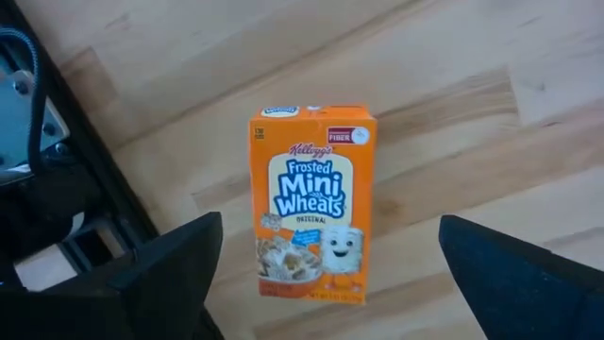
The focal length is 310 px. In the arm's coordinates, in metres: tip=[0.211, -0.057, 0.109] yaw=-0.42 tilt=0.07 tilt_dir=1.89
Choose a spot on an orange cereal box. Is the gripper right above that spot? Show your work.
Orange cereal box: at (311, 204)
Spot straight below the gripper: (328, 172)
Gap right in the image ~ -0.008 m
Gap up in the image ~ -0.020 m
Image right, in the arm's axes = (cos(yaw), sin(yaw)) = (cos(-0.42), sin(-0.42)) = (0.913, -0.408)
Image up, in the arm's axes = (-sin(yaw), cos(yaw)) = (0.408, 0.913)
Move = gap right * image right + gap up * image up = -0.008 * (0.913, -0.408) + (-0.020) * (0.408, 0.913) = (-0.015, -0.015) m
Goal = tip + move = (0.211, -0.057) + (-0.015, -0.015) = (0.196, -0.072) m
Length of the move = sqrt((-0.015)**2 + (-0.015)**2) = 0.021 m
Lined up (within 0.02 m)? 0.021 >= 0.02, so no
